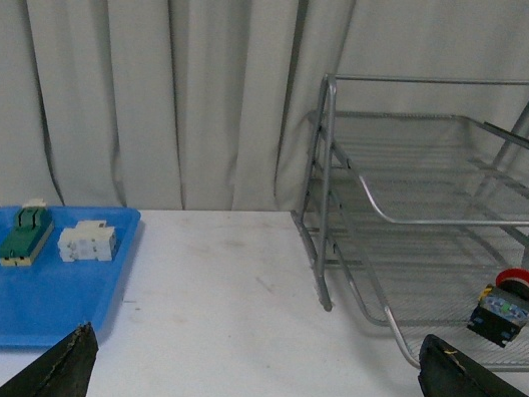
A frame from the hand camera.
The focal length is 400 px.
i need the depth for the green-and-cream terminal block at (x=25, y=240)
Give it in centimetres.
59.3 cm

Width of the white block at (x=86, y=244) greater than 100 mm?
no

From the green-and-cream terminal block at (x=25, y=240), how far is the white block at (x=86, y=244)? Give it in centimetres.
9.5 cm

